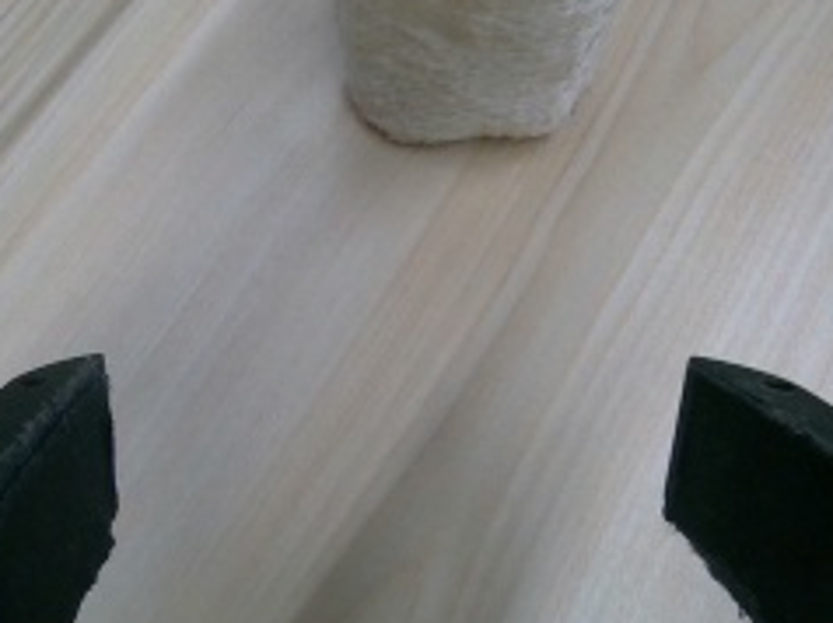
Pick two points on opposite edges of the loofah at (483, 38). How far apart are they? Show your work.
True size ~ 5.4 cm
Edges: (344, 38), (600, 38)
Size in pixels = 600 - 344 = 256 px
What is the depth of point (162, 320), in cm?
18.0
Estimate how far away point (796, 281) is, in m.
0.17
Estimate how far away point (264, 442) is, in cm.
17.1
